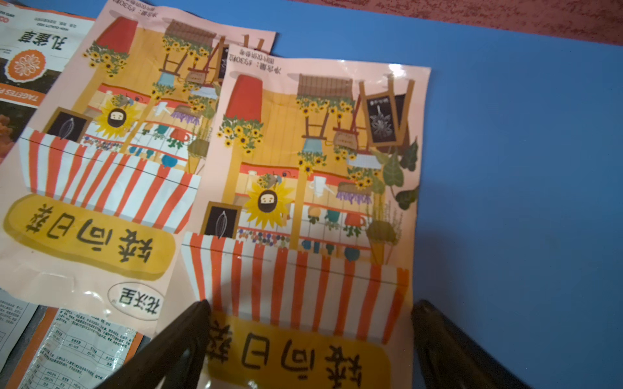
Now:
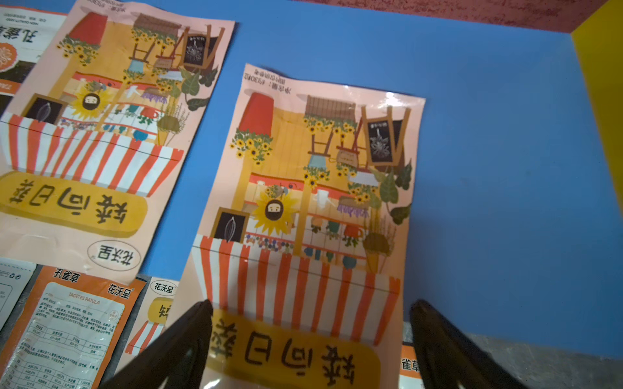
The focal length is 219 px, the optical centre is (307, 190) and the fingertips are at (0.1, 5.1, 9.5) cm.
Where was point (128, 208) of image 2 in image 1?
[154, 246]
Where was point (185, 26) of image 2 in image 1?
[220, 36]
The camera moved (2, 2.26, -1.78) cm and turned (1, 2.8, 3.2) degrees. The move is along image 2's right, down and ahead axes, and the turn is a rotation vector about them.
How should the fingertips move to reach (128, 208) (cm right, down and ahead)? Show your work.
In image 1: (154, 246)
Lens distortion: small
With the camera's turn undone = (154, 246) rotated by (-1, -2.8, -3.2) degrees = (140, 261)
Disparity in y = 261 − 208 = 53 px
Pixels from centre = 261 − 190 = 71 px
Depth = (focal length × move down − pixels from centre × move ahead) ÷ disparity = (219 × 2.26 − 71 × (-1.78)) ÷ 53 = (494.94 − (-126.38)) ÷ 53 = 621.32 ÷ 53 = 11.7 cm
Right of the camera = (x − centre x) × depth ÷ focal length = (128 − 307) × 11.7 ÷ 219 = -9.6 cm
Down from the camera = (y − centre y) × depth ÷ focal length = (208 − 190) × 11.7 ÷ 219 = 1.0 cm
Offset = (right, down, depth) − fingertips = (-9.6, 1.0, 11.7) − (0.1, 5.1, 9.5) = (-9.7, -4.1, 2.2) cm
Would the fingertips close on that exact spot? no
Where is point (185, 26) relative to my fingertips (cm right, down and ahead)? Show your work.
In image 1: (220, 36)
Lens distortion: small, but non-square pixels can throw off triangulation
Estimated depth ≈ 16.0 cm
Right of the camera ≈ -9.0 cm
Down from the camera ≈ -11.2 cm
Offset = (right, down, depth) − fingertips = (-9.0, -11.2, 16.0) − (0.1, 5.1, 9.5) = (-9.1, -16.3, 6.5) cm
Would the fingertips close on that exact spot? no
